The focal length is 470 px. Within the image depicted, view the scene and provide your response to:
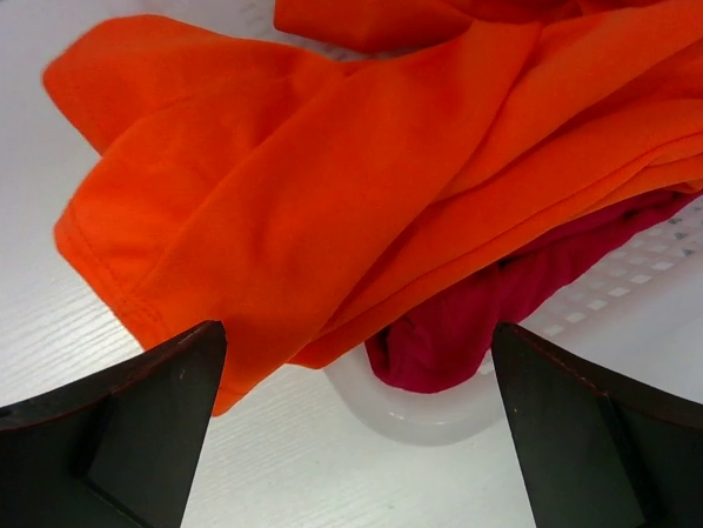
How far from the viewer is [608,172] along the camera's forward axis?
0.156 meters

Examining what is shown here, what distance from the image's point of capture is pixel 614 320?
172 millimetres

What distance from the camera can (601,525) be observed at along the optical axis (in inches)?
3.14

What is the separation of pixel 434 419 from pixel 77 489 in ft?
0.407

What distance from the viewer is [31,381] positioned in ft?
0.932

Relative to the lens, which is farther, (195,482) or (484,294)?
(195,482)

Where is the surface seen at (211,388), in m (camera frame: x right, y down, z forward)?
(-0.042, 0.037, 0.138)

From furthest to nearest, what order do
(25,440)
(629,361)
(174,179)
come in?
(629,361) → (174,179) → (25,440)

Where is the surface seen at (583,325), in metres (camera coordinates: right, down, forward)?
(0.089, 0.023, 0.175)

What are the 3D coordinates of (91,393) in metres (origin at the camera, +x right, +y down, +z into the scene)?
(-0.050, 0.025, 0.088)

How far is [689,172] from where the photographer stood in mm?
162

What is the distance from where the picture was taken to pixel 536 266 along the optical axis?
0.655ft

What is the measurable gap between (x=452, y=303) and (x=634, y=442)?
11.6 centimetres

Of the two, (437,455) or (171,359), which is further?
(437,455)

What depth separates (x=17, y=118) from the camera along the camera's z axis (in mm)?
290

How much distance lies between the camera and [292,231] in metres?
0.152

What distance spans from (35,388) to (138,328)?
0.174m

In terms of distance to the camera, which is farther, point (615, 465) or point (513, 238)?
point (513, 238)

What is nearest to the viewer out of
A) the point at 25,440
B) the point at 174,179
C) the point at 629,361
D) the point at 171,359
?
the point at 25,440

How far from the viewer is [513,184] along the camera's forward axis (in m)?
0.163

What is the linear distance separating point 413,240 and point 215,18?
21.7 cm

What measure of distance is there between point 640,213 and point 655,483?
0.181 m

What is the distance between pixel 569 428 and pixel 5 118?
1.153 ft
